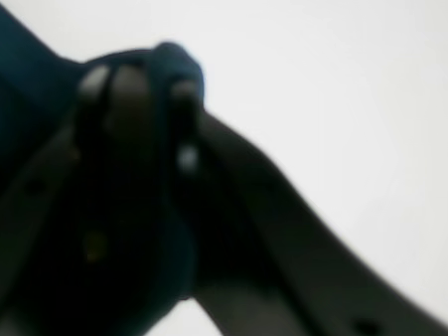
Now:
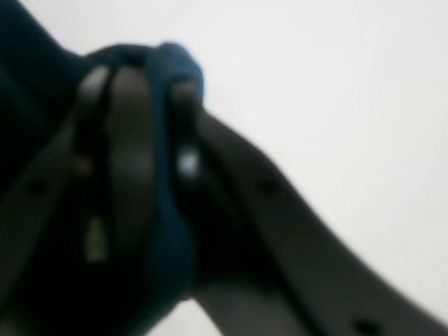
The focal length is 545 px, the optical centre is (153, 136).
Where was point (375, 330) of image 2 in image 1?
on the gripper
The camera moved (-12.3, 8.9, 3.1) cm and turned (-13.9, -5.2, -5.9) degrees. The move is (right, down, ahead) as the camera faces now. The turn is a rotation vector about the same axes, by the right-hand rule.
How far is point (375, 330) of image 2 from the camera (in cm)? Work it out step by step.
In image 1: it moves with the camera, so can't triangulate
Depth ≈ 5.9 cm
